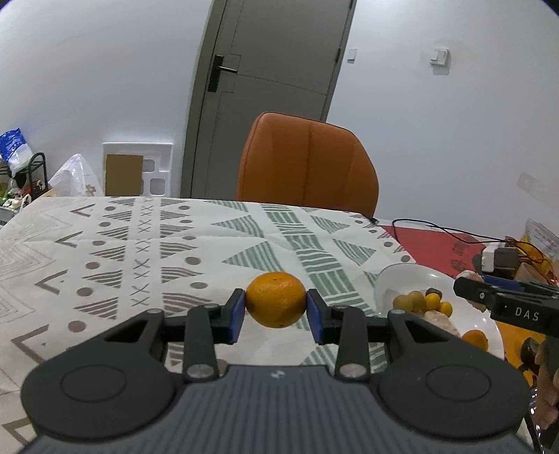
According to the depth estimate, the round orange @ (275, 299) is 136 millimeters from the camera.
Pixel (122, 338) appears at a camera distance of 73 millimeters.
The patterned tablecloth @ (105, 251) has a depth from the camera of 266 millimeters.
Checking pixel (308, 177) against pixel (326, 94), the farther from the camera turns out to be pixel (326, 94).
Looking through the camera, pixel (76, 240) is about 267 millimeters away.
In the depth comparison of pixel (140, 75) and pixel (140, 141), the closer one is pixel (140, 75).
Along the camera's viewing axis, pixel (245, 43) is 1219 millimeters out.
